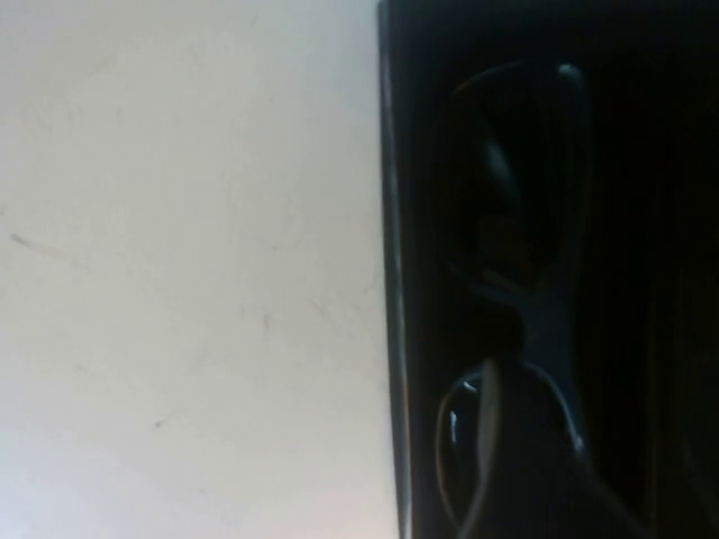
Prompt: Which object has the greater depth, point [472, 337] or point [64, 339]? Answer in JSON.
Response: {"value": "point [64, 339]"}

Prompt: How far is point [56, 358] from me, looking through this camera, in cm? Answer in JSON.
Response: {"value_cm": 20.3}

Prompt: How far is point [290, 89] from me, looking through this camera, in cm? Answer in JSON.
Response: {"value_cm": 19.0}

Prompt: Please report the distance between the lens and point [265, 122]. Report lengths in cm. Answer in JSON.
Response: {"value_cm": 19.1}

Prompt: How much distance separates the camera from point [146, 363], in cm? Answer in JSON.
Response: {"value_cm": 20.2}

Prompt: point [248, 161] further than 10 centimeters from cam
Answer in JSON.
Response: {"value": true}

